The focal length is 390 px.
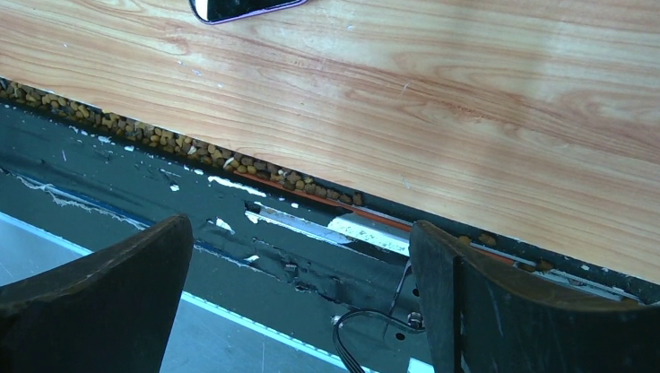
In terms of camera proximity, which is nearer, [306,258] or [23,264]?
[306,258]

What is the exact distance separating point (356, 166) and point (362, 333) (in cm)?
12.5

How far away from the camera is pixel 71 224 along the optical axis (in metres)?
0.33

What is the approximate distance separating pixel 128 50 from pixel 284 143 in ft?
0.38

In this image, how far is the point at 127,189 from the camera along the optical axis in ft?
0.94

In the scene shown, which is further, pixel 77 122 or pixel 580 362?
pixel 77 122

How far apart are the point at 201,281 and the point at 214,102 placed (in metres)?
0.15

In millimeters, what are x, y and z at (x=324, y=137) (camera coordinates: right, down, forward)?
(-3, -27, 213)

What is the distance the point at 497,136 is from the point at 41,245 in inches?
15.91

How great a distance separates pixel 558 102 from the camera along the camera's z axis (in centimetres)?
17.0

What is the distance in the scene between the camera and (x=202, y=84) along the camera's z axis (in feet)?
0.73

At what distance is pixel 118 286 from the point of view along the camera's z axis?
0.09 metres

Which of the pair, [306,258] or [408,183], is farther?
[306,258]

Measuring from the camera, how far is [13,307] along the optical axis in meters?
0.06

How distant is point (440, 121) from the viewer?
0.19 m

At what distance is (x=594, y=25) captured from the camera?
154 mm

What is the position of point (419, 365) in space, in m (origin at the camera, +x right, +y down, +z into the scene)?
(0.061, 0.123, 0.269)

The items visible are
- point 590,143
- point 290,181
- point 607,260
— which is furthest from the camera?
point 290,181

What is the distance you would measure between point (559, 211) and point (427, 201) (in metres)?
0.06

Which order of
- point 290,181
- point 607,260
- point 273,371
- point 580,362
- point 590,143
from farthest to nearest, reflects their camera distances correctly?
1. point 273,371
2. point 290,181
3. point 607,260
4. point 590,143
5. point 580,362

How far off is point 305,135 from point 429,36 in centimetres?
8.3

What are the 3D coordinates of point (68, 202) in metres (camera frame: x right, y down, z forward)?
(-0.221, 0.013, 0.314)

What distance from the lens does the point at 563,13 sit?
0.510 ft
